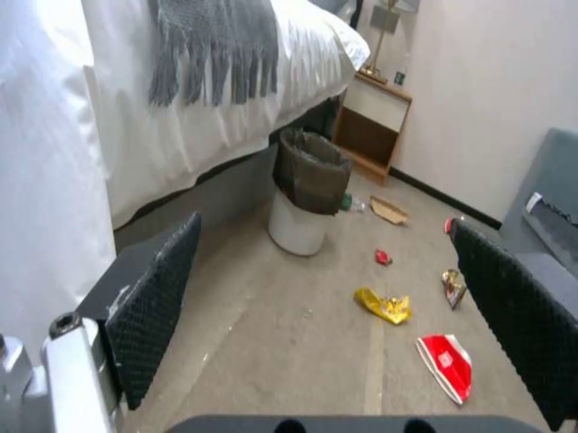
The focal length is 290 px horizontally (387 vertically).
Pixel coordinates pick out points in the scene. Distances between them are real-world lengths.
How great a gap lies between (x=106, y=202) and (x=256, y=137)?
524 mm

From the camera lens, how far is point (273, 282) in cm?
82.9

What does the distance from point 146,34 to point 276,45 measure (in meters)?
0.41

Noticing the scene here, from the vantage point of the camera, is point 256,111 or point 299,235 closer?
point 256,111

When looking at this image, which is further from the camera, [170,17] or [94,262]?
[170,17]

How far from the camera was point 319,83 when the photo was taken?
3.965ft

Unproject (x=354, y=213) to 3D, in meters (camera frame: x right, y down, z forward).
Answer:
(0.312, -0.020, 1.389)

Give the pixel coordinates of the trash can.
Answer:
[307, 192]

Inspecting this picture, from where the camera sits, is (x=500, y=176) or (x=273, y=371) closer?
(x=273, y=371)

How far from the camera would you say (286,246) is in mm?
957

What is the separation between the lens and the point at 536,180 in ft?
5.47

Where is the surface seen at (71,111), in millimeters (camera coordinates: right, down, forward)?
(-201, -75, 268)

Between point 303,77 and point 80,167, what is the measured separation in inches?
32.77

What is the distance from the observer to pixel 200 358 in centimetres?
57.5

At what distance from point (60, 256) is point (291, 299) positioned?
60.3 centimetres

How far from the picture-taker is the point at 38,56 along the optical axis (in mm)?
256

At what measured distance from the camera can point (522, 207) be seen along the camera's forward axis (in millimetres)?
1711

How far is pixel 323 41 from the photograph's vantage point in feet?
3.88
